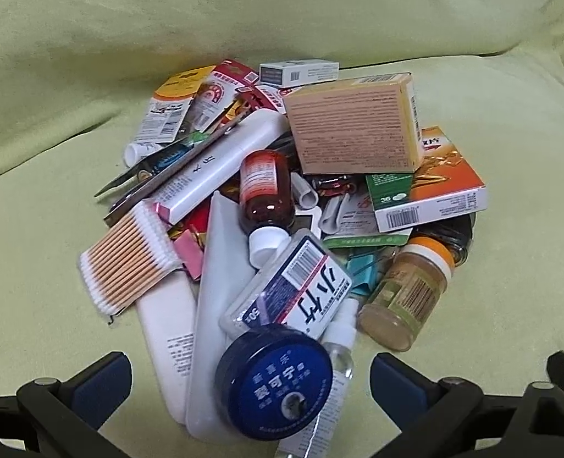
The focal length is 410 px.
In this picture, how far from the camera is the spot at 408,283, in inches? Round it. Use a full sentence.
The camera sees the spot at 408,283 at a depth of 10 inches.
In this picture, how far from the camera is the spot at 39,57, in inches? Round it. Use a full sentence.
The camera sees the spot at 39,57 at a depth of 14 inches.
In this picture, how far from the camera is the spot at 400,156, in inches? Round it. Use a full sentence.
The camera sees the spot at 400,156 at a depth of 12 inches.
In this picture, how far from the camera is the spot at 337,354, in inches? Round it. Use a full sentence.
The camera sees the spot at 337,354 at a depth of 10 inches.
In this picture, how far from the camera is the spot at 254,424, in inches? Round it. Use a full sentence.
The camera sees the spot at 254,424 at a depth of 8 inches.
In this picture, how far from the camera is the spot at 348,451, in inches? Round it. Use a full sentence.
The camera sees the spot at 348,451 at a depth of 9 inches.
